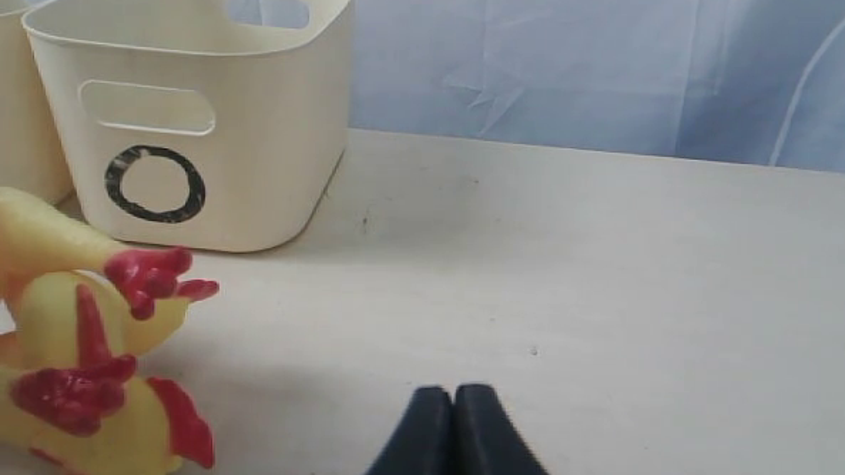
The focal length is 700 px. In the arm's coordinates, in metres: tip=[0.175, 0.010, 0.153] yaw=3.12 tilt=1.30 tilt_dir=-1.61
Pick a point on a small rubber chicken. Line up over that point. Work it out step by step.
Small rubber chicken: pixel (77, 407)
Where the gripper would land: below the image
Error right in the image ~ -0.120 m
Error up in the image ~ 0.089 m
Image right, in the arm's axes = (cos(yaw), sin(yaw)) = (cos(3.12), sin(3.12)) = (-1.000, 0.022)
Image up, in the arm's axes = (-sin(yaw), cos(yaw)) = (-0.022, -1.000)
Move = error right * image right + error up * image up = -0.120 * (-1.000, 0.022) + 0.089 * (-0.022, -1.000) = (0.118, -0.092) m
New position = tip + move = (0.175, 0.010) + (0.118, -0.092) = (0.293, -0.082) m
Distance to move = sqrt(0.118**2 + (-0.092)**2) = 0.150 m
Lined up before the move (within 0.02 m)? 0.150 >= 0.02, so no
